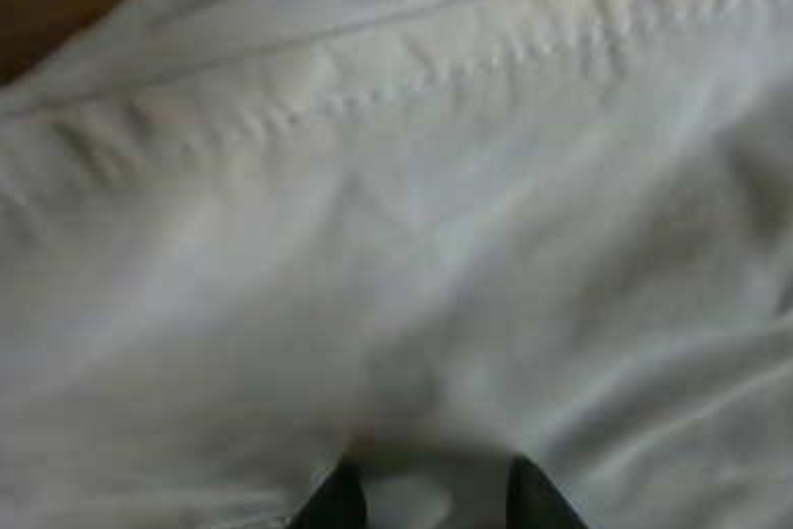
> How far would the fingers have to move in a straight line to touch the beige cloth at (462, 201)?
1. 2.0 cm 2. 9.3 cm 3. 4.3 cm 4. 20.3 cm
3.
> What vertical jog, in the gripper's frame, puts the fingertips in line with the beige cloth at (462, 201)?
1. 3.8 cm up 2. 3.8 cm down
1.
